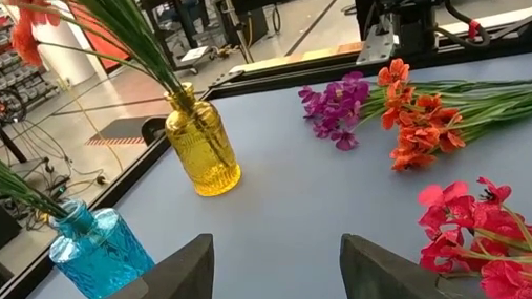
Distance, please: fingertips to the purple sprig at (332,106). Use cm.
36.8
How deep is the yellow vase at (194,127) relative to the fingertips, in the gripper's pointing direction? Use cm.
27.3
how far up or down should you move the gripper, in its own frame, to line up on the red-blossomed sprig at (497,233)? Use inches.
1.9 down
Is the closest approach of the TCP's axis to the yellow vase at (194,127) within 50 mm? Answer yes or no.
No
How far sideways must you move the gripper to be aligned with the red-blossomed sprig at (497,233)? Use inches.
6.1 to the right
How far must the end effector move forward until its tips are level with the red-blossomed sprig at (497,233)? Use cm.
10.4
